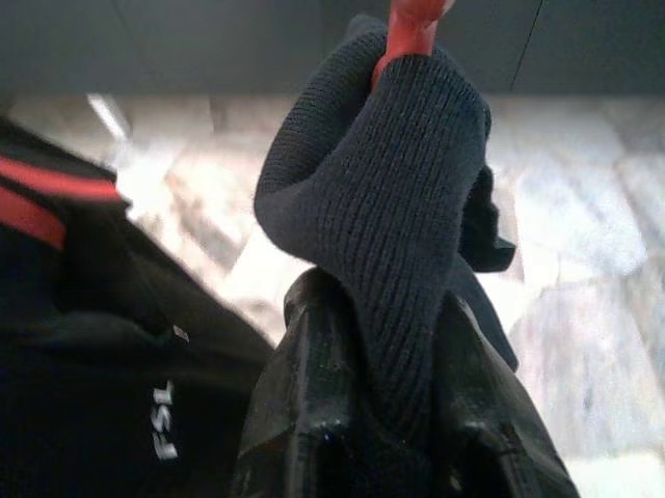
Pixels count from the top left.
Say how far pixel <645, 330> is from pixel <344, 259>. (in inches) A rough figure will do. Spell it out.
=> forty inches
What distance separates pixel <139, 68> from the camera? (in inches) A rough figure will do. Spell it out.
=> thirty-six inches
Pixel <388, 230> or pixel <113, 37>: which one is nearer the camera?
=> pixel <388, 230>
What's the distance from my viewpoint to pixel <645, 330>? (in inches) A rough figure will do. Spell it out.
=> thirty-three inches
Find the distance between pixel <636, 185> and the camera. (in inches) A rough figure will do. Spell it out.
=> forty inches
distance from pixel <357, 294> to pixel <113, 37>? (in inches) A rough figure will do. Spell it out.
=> forty inches
